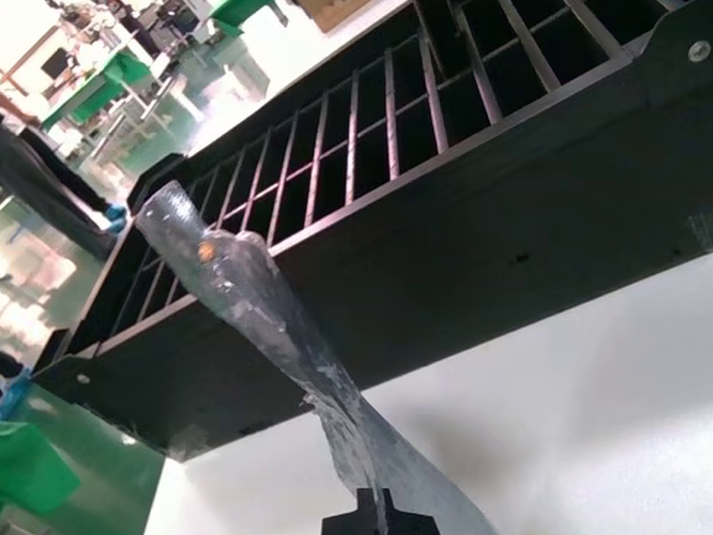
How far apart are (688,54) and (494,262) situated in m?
0.155

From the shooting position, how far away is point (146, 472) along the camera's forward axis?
182.2cm

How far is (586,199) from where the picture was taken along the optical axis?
35.2 centimetres

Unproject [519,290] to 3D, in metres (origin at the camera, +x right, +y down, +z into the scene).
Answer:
(0.112, 0.016, 0.400)

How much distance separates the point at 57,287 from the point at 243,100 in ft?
6.363

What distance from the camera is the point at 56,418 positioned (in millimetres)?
2498

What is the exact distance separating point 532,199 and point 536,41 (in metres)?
0.158

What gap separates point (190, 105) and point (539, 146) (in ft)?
18.052

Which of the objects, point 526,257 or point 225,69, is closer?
point 526,257

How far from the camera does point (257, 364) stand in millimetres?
453

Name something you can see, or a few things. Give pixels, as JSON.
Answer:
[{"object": "bag", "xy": [295, 348]}]

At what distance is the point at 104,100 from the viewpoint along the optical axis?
6.516m

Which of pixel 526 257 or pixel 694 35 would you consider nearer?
pixel 694 35

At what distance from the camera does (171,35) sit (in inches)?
272.84

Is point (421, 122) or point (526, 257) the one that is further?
point (421, 122)

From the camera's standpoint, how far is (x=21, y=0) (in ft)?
20.814

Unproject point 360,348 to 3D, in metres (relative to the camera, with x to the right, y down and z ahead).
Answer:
(0.003, 0.063, 0.441)

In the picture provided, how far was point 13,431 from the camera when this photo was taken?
3.395 feet
